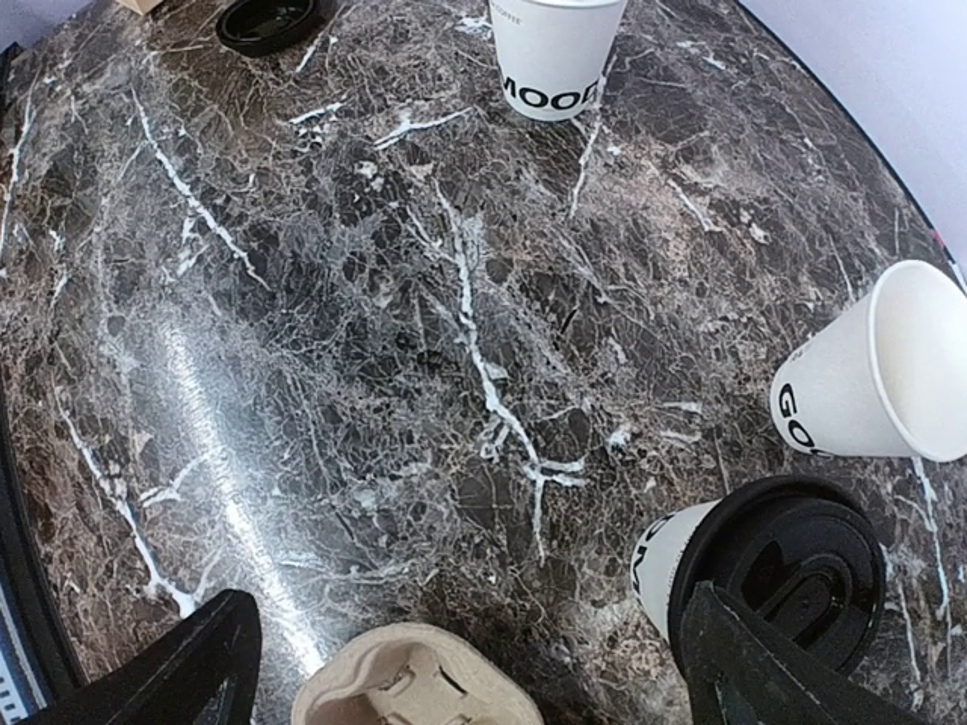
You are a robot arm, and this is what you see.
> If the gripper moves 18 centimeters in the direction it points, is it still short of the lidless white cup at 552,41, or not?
Yep.
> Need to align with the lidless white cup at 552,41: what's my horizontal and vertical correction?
Right: 4.3 centimeters; up: 14.0 centimeters.
